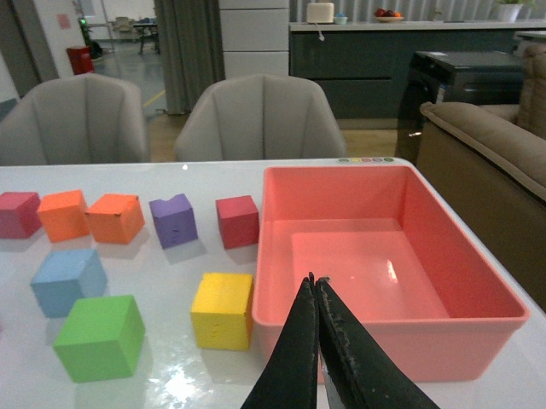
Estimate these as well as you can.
Which is safer from a crop that removes the top part of the photo, the green block @ 97,345 or the blue block @ 69,276?
A. the green block
B. the blue block
-> A
Moving the green block @ 97,345 away from the photo's centre by pushing: which side is the pusher on, right or left?
A. left
B. right
-> B
Would nudging the camera rightward bring the green block @ 97,345 closer to the middle of the view?
A. no
B. yes
-> A
